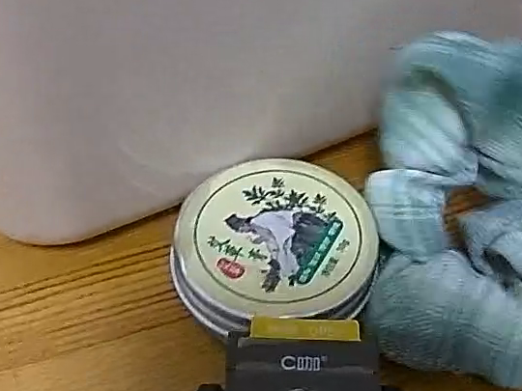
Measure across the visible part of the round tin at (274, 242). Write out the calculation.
Physical size ≈ 5.3 cm
Edge pixels: (169, 260), (374, 226)
Size in pixels = √((374 - 169)² + (260 - 226)²) = 208 px
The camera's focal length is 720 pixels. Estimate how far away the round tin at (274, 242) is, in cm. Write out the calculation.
Depth = focal length · physical size / size in pixels = 720 · 5.3 / 208 = 18.3 cm
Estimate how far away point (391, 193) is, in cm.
18.6
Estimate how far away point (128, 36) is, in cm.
14.4
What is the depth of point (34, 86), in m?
0.144
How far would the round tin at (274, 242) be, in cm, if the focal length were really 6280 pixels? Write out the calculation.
Depth = focal length · physical size / size in pixels = 6280 · 5.3 / 208 = 160.0 cm
